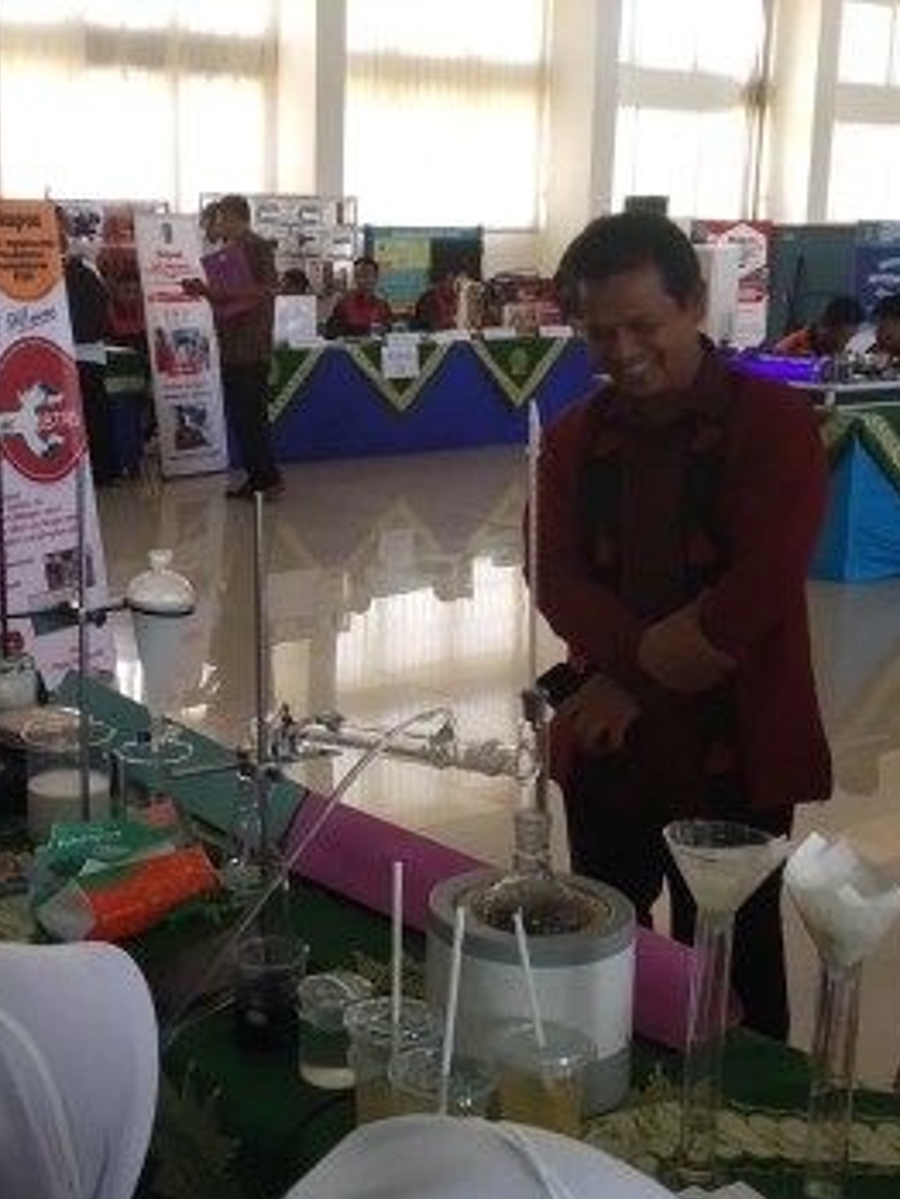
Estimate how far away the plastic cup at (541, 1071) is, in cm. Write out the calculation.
Opposite edges: (547, 1020), (547, 1130)
Real size ≈ 7.9 cm
Size in pixels = 1130 - 1020 = 110 px
Focal length ≈ 1570 px
Distance from the camera = focal length × real size / size in pixels = 1570 × 7.9 / 110 = 112.8 cm
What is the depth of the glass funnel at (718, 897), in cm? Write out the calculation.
Opposite edges: (693, 818), (702, 1184)
Real size ≈ 27.5 cm
Size in pixels = √((702 - 693)² + (1184 - 818)²) = 366 px
Distance from the camera = focal length × real size / size in pixels = 1570 × 27.5 / 366 = 118.0 cm
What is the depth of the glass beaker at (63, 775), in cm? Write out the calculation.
Opposite edges: (67, 707), (67, 824)
Real size ≈ 13.8 cm
Size in pixels = 824 - 707 = 117 px
Distance from the camera = focal length × real size / size in pixels = 1570 × 13.8 / 117 = 185.2 cm
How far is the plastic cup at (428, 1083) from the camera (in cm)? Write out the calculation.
Opposite edges: (387, 1081), (491, 1081)
Real size ≈ 7.4 cm
Size in pixels = 491 - 387 = 104 px
Distance from the camera = focal length × real size / size in pixels = 1570 × 7.4 / 104 = 111.7 cm
